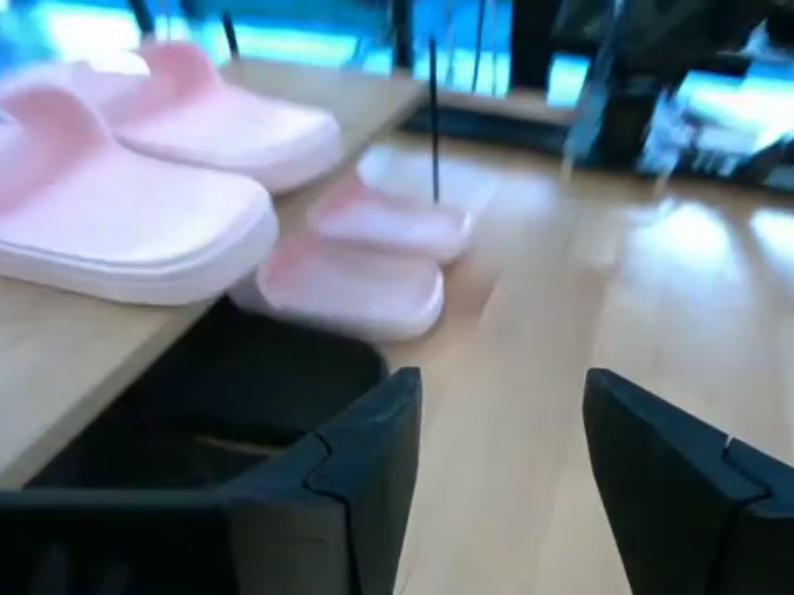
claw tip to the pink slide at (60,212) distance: 10 inches
